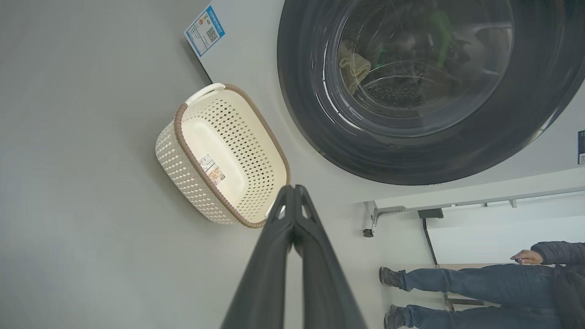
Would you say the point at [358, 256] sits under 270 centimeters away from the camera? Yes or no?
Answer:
Yes.
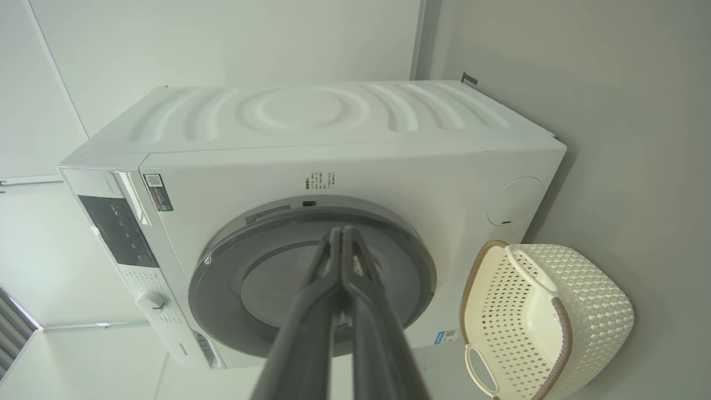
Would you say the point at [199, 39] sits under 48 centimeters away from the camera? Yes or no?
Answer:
No.
